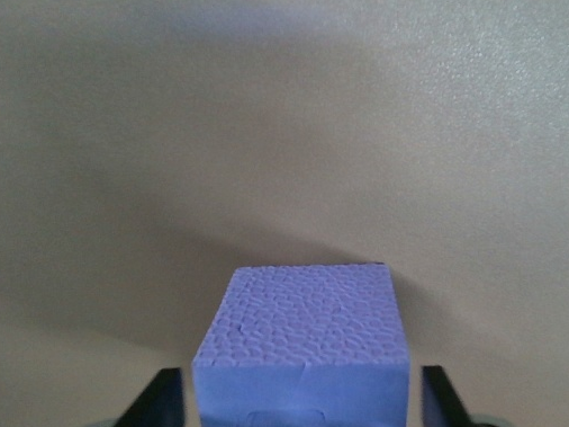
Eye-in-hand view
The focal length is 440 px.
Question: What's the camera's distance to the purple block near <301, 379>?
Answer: 11.0 cm

